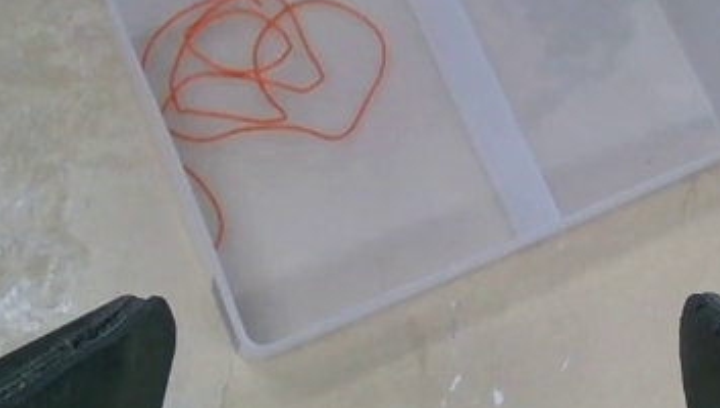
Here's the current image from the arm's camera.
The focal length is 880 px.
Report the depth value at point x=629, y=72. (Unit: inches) Approximately 18.4 inches.
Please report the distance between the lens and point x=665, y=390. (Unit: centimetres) Approximately 42.6 centimetres.
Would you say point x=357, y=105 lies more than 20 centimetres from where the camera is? Yes.
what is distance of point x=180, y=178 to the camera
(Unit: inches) Approximately 15.8 inches.
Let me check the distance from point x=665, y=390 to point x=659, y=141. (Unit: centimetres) Approximately 13.2 centimetres.
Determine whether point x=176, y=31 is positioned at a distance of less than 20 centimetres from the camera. No.
